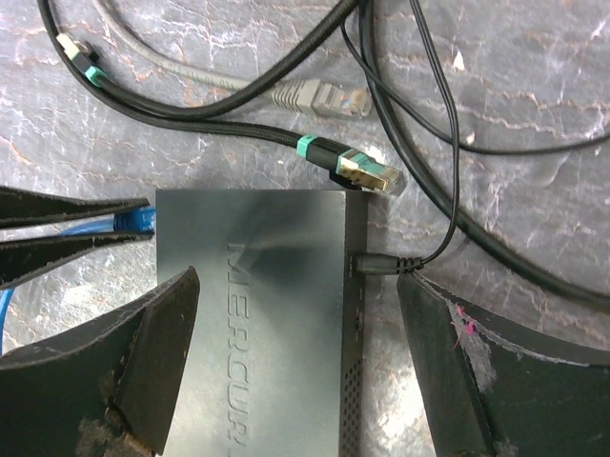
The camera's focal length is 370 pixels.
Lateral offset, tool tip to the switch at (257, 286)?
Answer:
Close to 17 millimetres left.
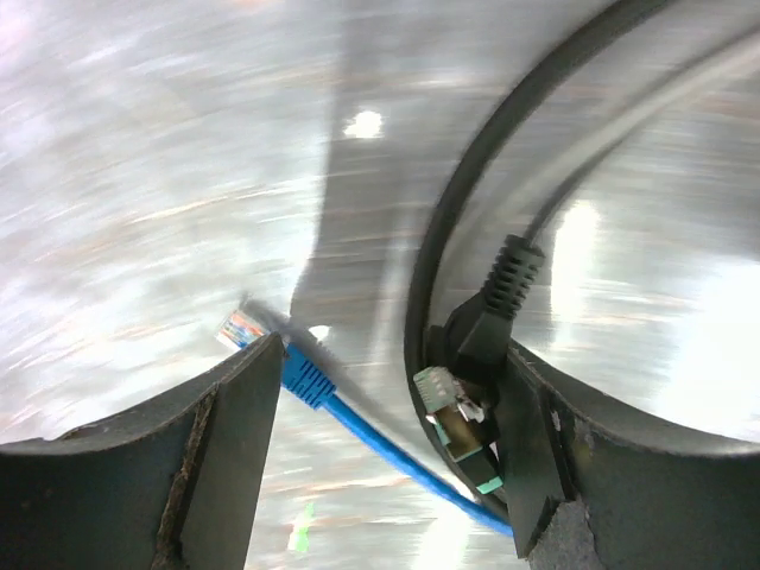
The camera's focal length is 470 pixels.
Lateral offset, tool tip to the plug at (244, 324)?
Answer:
Close to 49 millimetres left.
